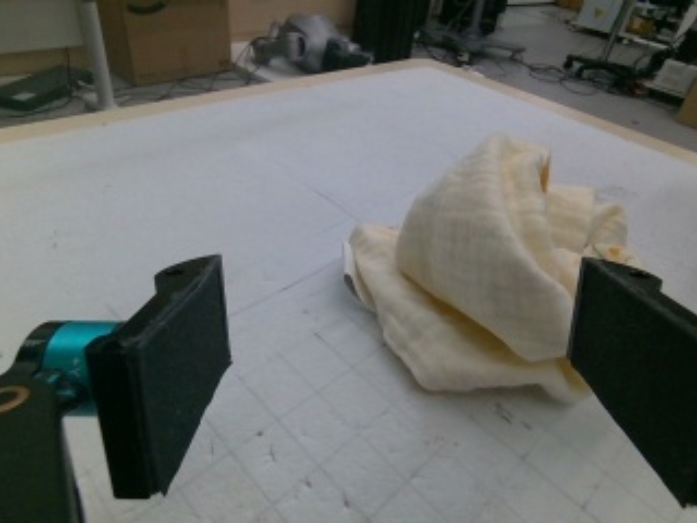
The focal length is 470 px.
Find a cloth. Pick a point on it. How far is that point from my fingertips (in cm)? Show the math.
Where the fingertips would meet: pixel (393, 292), depth ≈ 11.4 cm
Cloth: pixel (462, 277), depth ≈ 18.1 cm
Forward = object depth - fingertip depth = 18.1 - 11.4 = 6.7 cm
Right of the fingertips ≈ 3.2 cm
Down from the fingertips ≈ -0.1 cm
Total distance = √(forward² + right² + down²) = √(6.7² + 3.2² + (-0.1)²) = 7.4 cm
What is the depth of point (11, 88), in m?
1.865
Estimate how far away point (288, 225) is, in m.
0.278
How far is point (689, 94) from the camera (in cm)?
257.8
